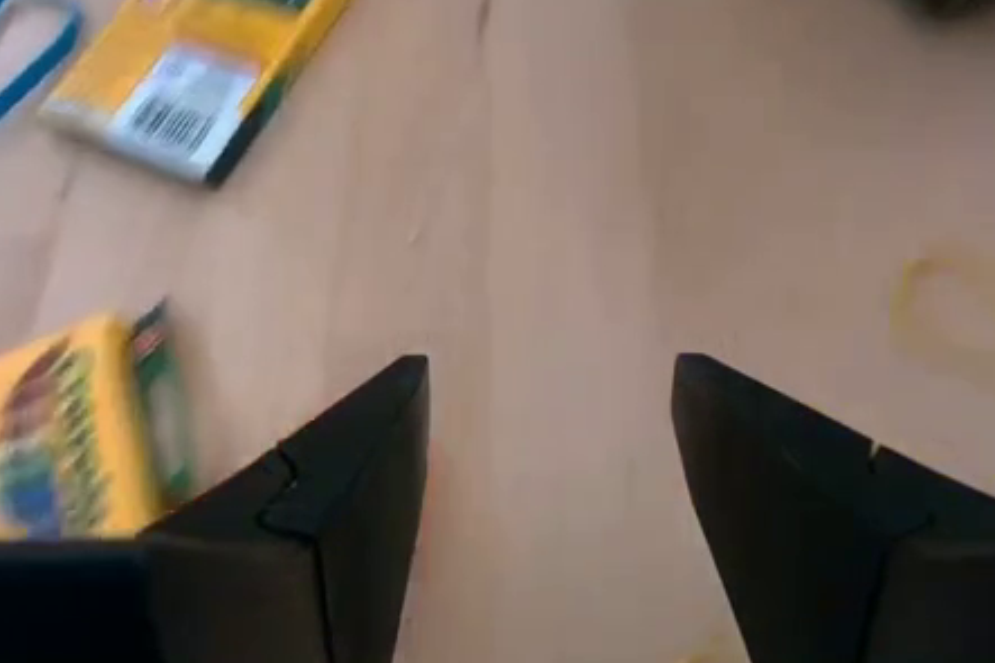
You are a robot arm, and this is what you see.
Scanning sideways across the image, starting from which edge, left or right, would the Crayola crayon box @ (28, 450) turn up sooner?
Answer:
left
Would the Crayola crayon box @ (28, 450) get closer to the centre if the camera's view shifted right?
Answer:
no
